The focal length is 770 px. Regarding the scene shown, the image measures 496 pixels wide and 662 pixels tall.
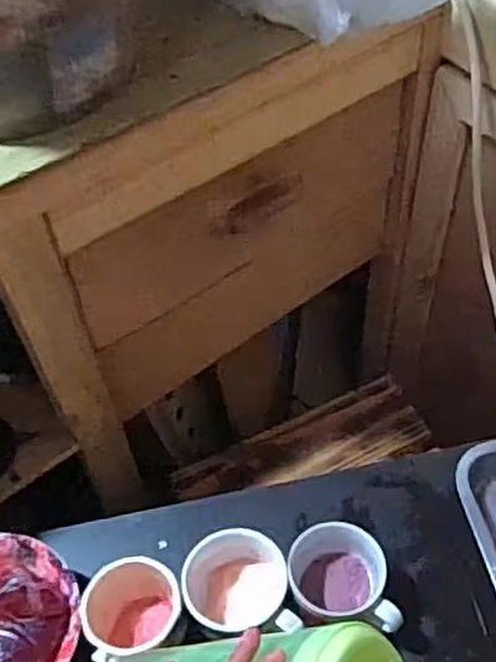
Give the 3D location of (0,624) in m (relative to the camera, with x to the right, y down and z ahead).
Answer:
(-0.198, 0.239, 0.629)

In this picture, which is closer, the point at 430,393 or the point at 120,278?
the point at 120,278

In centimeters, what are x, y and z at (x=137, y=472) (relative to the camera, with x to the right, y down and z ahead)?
(-13.1, 17.3, 93.1)

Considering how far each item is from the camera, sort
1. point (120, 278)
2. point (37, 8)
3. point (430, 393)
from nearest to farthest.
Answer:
point (37, 8)
point (120, 278)
point (430, 393)

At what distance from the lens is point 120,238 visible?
71.6 centimetres

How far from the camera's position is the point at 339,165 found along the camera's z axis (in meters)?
0.890

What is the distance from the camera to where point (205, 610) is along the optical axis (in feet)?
2.166

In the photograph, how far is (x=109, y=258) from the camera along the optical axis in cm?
72.0

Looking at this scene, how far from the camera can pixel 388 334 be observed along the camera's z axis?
1.118m

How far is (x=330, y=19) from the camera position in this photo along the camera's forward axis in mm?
638

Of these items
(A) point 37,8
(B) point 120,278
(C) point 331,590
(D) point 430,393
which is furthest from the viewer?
(D) point 430,393

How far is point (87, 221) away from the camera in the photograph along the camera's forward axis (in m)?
0.665

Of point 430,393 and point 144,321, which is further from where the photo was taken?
point 430,393

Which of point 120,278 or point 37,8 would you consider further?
point 120,278

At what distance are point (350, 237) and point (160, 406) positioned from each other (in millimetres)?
324

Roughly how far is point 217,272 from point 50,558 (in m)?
0.368

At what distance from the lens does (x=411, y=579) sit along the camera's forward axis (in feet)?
2.194

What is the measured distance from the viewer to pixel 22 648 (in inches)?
24.44

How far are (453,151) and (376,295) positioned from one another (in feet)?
0.938

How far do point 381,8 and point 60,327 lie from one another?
39.2cm

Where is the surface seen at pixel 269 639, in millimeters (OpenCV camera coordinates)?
(13, 187, 452)

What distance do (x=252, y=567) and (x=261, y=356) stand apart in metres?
0.416

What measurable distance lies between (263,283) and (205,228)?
0.186 meters
